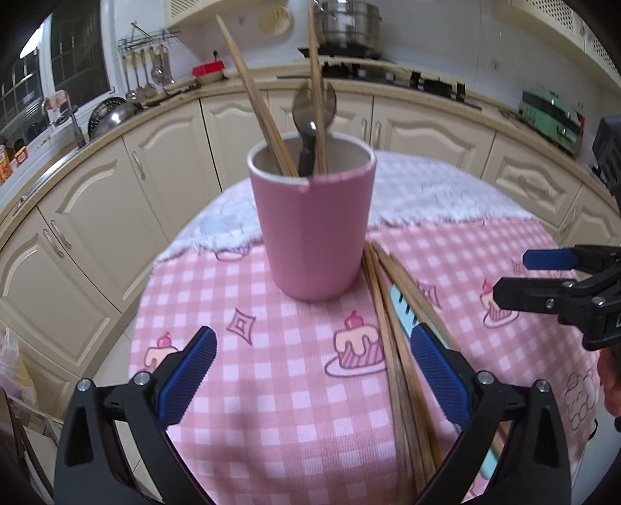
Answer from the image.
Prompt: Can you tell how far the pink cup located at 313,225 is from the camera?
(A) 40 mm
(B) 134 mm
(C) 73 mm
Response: B

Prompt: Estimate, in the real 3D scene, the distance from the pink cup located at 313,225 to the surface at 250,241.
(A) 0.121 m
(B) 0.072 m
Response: A

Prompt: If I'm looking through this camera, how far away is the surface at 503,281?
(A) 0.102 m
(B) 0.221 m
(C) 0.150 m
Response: A

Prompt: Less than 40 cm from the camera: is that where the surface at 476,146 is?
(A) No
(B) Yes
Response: A

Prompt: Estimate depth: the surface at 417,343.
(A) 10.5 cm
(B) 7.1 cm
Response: A

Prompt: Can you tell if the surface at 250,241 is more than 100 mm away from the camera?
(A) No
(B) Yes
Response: B

